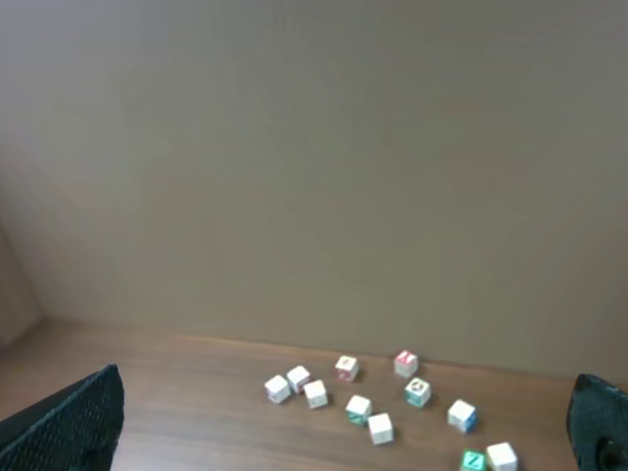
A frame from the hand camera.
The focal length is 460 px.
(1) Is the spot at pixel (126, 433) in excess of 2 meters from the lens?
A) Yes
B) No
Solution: B
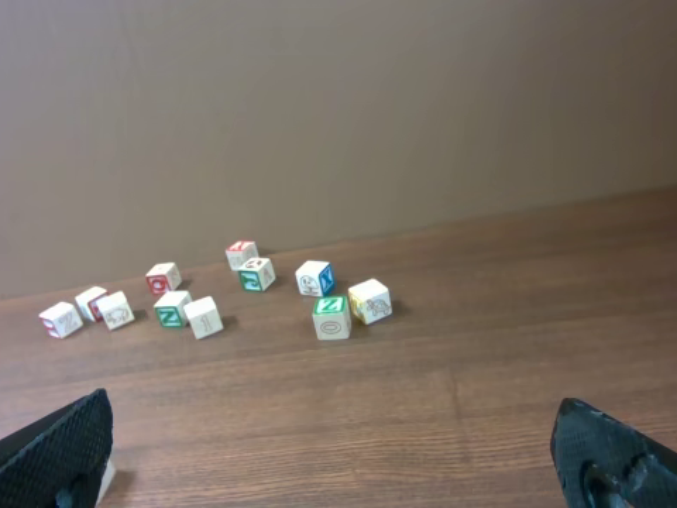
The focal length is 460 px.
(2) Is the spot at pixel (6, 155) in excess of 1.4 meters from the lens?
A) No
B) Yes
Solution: A
